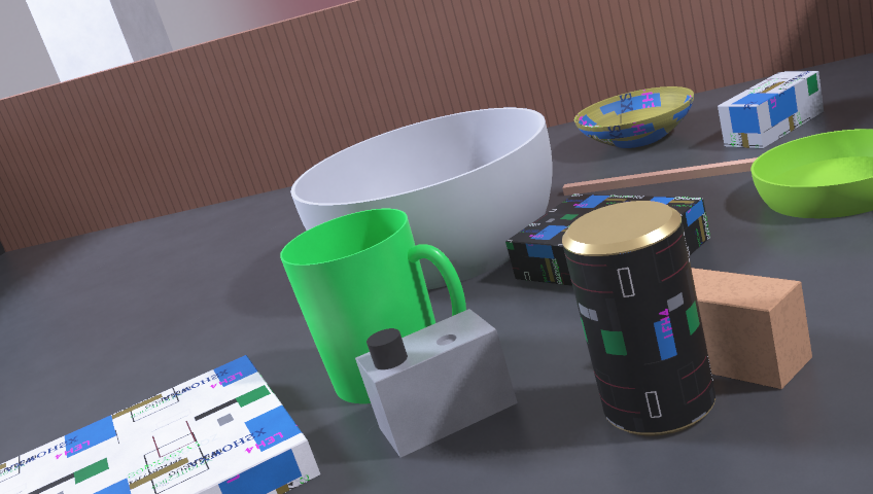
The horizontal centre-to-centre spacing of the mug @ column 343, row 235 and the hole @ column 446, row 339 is 10.3cm.
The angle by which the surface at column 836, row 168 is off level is 0 degrees.
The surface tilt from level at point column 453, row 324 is 0 degrees.
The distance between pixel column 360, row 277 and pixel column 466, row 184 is 17.4cm.
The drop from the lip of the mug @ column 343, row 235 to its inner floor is 10.6cm.
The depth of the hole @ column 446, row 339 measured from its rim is 0.3cm.
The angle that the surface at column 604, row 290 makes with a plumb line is 0 degrees.
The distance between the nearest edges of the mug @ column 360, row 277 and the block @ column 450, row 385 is 1.8cm.
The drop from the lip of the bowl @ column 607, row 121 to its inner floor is 3.4cm.
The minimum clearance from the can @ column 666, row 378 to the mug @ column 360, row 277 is 11.3cm.
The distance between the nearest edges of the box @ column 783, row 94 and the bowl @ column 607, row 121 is 5.6cm.
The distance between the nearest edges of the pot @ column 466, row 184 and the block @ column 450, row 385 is 15.4cm.
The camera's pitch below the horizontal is 20 degrees.
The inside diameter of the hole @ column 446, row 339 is 1.3cm.
